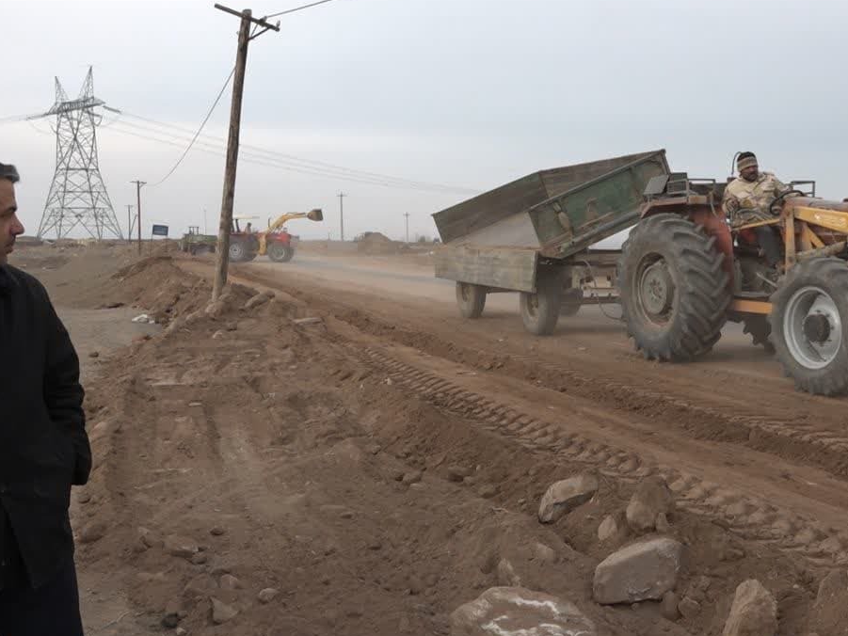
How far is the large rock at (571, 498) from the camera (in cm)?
453.5
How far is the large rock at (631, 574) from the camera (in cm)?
367.4
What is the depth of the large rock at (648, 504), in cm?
414.8
